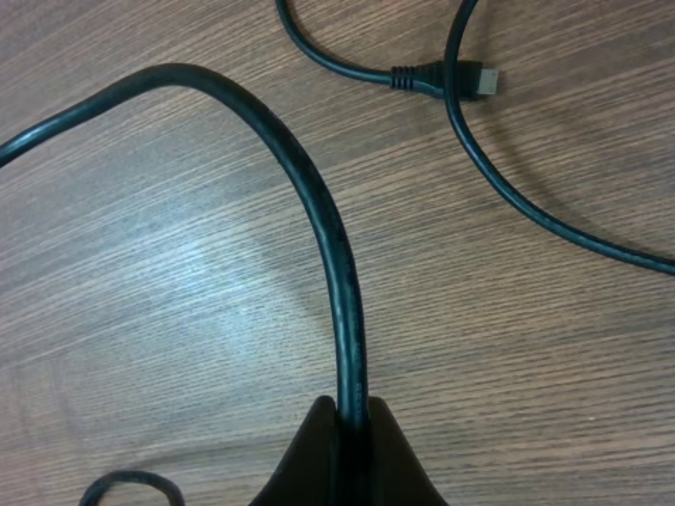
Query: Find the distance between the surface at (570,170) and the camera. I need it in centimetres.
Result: Approximately 18.1 centimetres.
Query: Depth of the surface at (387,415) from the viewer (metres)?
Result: Approximately 0.082 metres.
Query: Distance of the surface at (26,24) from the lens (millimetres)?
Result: Approximately 284 millimetres.
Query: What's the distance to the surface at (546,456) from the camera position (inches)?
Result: Approximately 7.3 inches.
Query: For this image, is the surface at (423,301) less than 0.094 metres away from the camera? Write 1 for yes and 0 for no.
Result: 0
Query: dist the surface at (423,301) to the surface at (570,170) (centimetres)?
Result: Approximately 8.1 centimetres.
